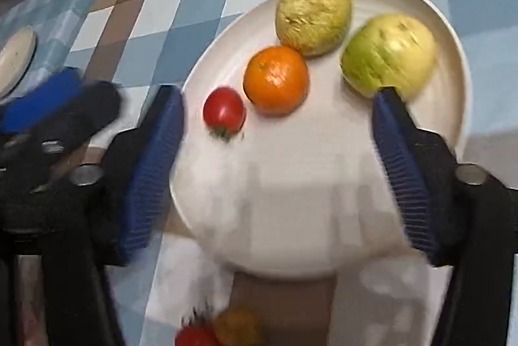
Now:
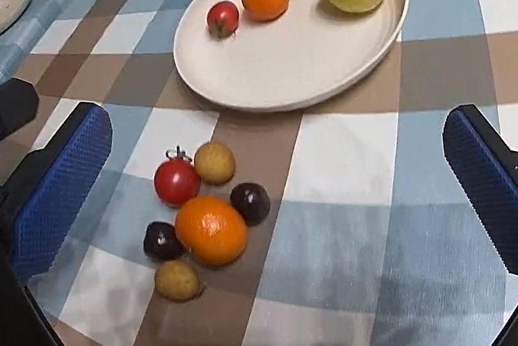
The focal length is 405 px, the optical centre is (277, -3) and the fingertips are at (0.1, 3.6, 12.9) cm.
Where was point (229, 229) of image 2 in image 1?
out of view
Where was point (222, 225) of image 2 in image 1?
out of view
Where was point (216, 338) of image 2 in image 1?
out of view
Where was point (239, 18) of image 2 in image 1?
[245, 111]
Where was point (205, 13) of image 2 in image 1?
[200, 105]
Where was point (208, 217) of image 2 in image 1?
out of view
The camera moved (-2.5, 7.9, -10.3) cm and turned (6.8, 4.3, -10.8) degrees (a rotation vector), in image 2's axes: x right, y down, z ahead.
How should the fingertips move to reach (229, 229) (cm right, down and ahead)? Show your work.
Same point in image 1: out of view, so can't triangulate
Estimated depth ≈ 18.0 cm
Right of the camera ≈ -2.4 cm
Down from the camera ≈ 11.7 cm
From the fingertips = (right, down, depth) - fingertips = (-2.4, 11.7, 18.0) - (0.1, 3.6, 12.9) = (-2.5, 8.1, 5.1) cm
Between the fingers? no
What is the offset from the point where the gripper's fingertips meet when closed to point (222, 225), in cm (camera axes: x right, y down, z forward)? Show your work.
Same point in image 1: out of view, so can't triangulate
Estimated depth ≈ 18.0 cm
Right of the camera ≈ -2.7 cm
Down from the camera ≈ 11.5 cm
From the fingertips = (right, down, depth) - fingertips = (-2.7, 11.5, 18.0) - (0.1, 3.6, 12.9) = (-2.8, 7.9, 5.1) cm
Between the fingers? no
